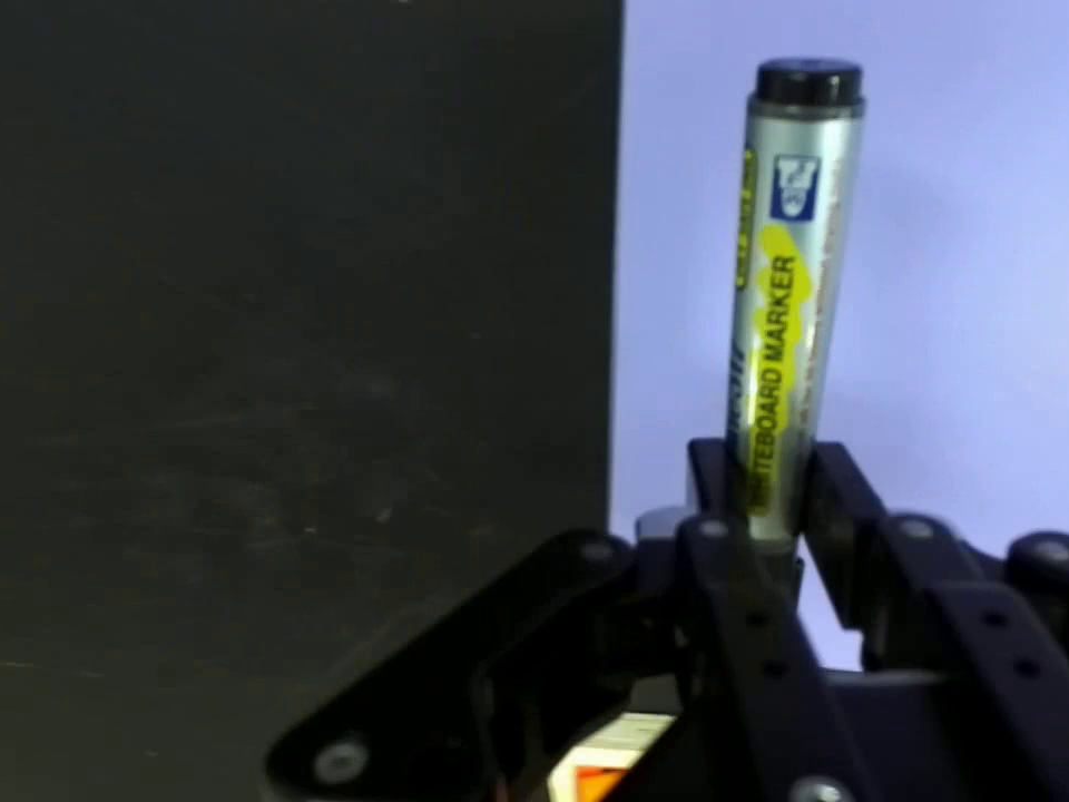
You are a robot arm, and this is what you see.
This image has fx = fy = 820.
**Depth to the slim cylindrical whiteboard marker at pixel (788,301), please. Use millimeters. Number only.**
138

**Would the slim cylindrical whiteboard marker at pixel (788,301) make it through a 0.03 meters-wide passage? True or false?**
true

